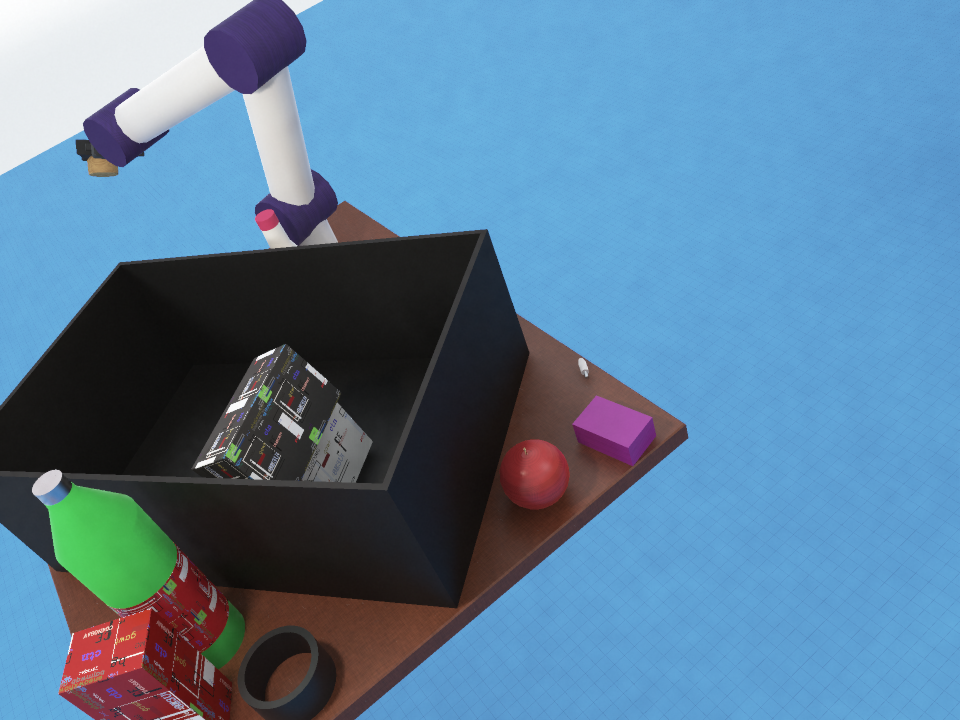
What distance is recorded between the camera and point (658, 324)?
2.31 meters

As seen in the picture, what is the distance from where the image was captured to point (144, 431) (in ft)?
4.20

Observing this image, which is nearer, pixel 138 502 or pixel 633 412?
pixel 138 502

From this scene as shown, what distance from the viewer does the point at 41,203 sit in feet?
13.87

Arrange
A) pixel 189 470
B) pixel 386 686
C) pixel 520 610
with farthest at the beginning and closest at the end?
pixel 520 610, pixel 189 470, pixel 386 686

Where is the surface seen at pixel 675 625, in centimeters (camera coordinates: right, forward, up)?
(39.7, 167.3, -53.9)

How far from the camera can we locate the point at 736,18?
349.4 centimetres

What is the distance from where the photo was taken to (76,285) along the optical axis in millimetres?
3473

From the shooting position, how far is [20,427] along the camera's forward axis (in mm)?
1080

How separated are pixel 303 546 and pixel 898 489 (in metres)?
1.38

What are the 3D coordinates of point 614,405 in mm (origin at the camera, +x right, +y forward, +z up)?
(165, 1013, -56)

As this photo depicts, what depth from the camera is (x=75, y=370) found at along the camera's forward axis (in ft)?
3.82

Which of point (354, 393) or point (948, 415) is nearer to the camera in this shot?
point (354, 393)

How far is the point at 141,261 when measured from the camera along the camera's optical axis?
1.23m

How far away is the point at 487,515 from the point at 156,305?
659 millimetres

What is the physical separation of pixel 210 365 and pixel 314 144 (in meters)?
2.64

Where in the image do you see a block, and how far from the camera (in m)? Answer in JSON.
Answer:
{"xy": [614, 430], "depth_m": 0.985}

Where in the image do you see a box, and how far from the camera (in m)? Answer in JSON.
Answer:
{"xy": [142, 673], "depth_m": 0.775}

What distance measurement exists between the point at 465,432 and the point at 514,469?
7.0 centimetres
